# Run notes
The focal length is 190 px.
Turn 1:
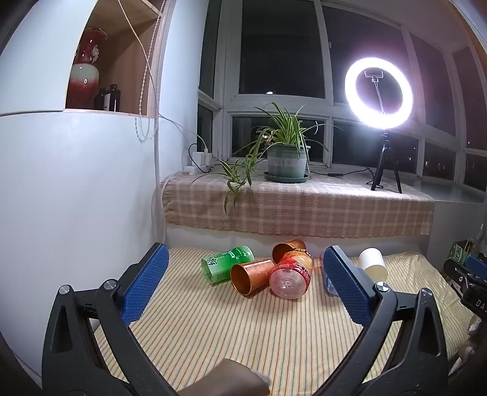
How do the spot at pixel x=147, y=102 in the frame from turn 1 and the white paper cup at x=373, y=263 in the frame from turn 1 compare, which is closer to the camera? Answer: The white paper cup at x=373, y=263 in the frame from turn 1.
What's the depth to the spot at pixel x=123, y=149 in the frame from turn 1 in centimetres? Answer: Approximately 37.0 cm.
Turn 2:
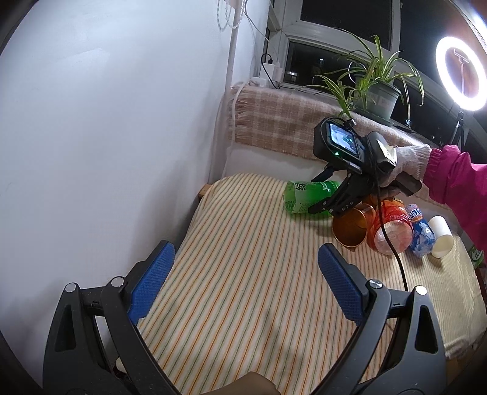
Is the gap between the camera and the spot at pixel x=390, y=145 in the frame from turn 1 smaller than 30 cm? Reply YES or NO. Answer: NO.
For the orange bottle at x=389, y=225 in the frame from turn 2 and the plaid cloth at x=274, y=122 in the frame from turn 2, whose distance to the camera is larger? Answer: The plaid cloth.
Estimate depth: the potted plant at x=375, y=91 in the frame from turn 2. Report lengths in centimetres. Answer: Approximately 34.7 cm.
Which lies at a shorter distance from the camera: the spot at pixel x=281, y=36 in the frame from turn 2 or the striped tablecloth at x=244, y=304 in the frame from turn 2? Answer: The striped tablecloth at x=244, y=304 in the frame from turn 2.
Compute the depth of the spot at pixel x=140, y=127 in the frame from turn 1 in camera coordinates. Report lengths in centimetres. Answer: Approximately 41.8 cm.
